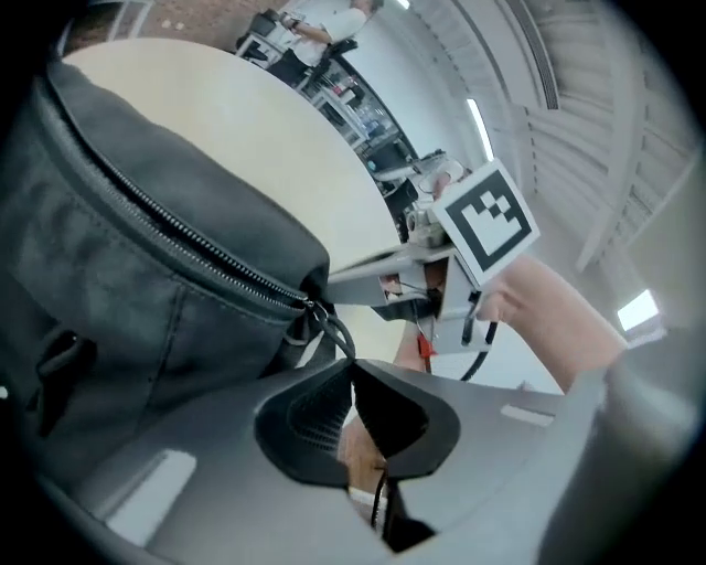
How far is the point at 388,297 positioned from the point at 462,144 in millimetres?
4767

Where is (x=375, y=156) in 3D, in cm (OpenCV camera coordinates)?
(36.9, -207.5, 239.4)

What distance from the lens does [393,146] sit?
2.344 m

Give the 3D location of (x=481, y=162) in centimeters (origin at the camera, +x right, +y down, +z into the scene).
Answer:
(291.9, -268.1, 275.9)

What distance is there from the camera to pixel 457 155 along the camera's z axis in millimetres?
3062

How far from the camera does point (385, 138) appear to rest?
3.278 m

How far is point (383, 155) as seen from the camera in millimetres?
2398

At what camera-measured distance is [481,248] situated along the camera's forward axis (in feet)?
0.405

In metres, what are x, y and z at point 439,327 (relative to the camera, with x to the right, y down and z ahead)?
(0.099, 0.055, 0.176)

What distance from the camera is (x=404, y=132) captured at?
3030 millimetres

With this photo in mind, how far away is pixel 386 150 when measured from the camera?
2.370 meters

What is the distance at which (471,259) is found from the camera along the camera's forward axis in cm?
12.8

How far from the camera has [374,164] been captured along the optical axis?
2447 millimetres
